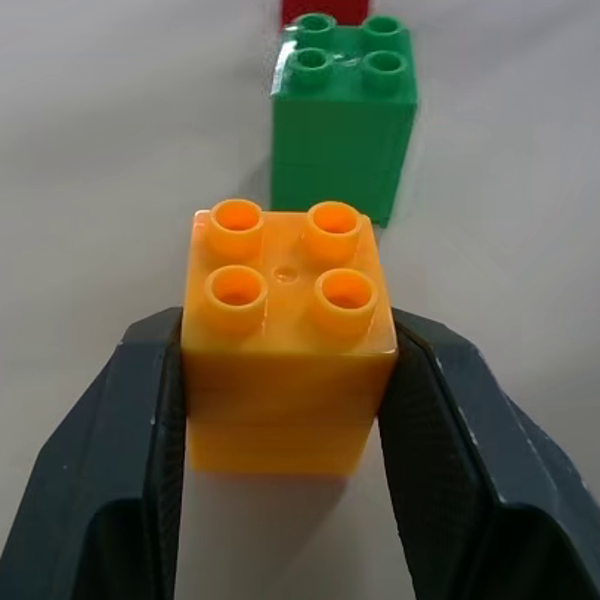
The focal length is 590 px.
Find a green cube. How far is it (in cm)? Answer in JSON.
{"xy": [345, 113], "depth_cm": 12.9}
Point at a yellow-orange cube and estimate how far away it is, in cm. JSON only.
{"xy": [281, 334], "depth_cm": 8.3}
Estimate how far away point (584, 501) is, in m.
0.061
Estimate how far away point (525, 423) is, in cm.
6.6
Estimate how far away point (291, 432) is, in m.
0.098
